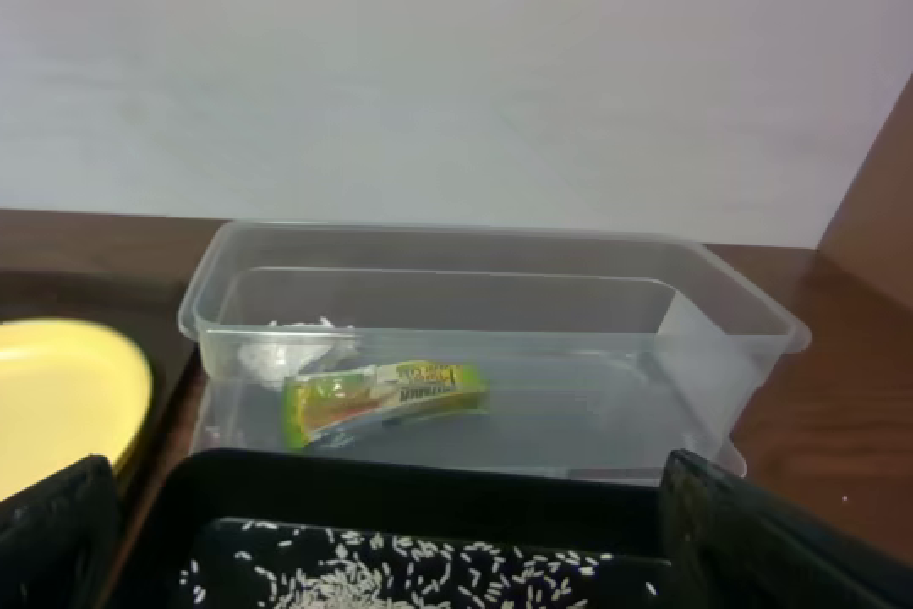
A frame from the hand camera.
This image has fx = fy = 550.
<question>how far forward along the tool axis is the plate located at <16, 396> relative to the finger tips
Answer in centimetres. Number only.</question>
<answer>21.3</answer>
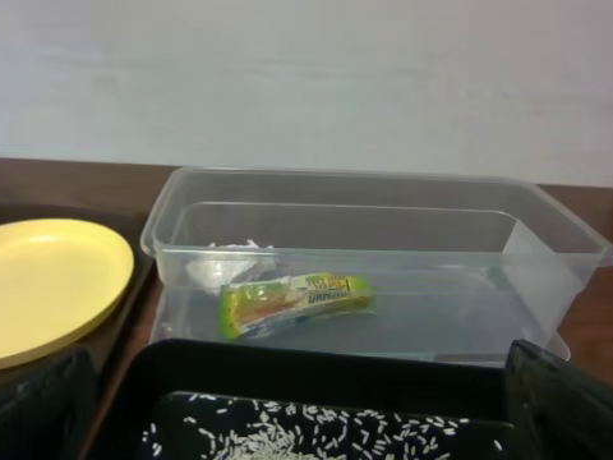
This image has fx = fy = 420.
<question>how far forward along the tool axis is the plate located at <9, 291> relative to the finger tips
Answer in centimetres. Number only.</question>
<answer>22.2</answer>
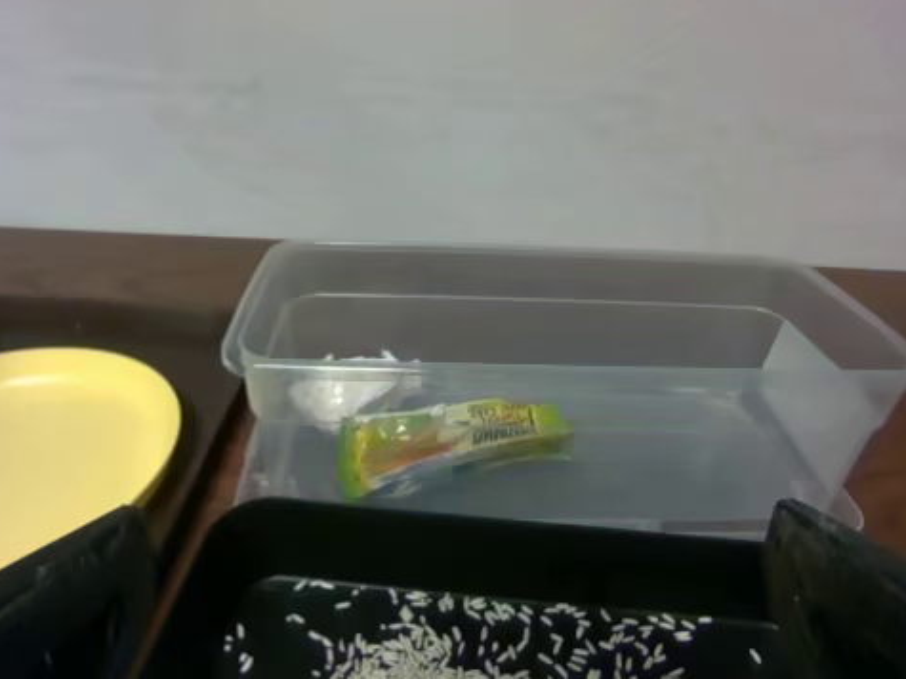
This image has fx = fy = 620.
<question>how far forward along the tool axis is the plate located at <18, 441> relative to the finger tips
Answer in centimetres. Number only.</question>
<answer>21.1</answer>
